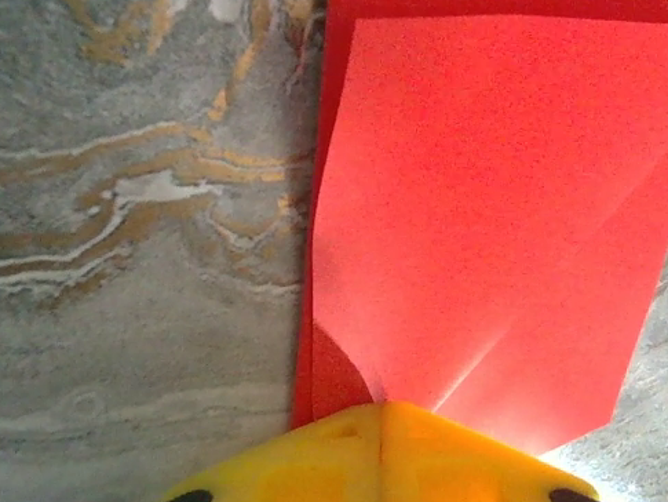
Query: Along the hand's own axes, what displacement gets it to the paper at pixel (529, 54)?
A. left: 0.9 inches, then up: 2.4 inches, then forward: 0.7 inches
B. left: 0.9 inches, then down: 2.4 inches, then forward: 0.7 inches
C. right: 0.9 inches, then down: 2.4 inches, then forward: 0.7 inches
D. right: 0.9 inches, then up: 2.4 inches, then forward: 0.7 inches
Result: D
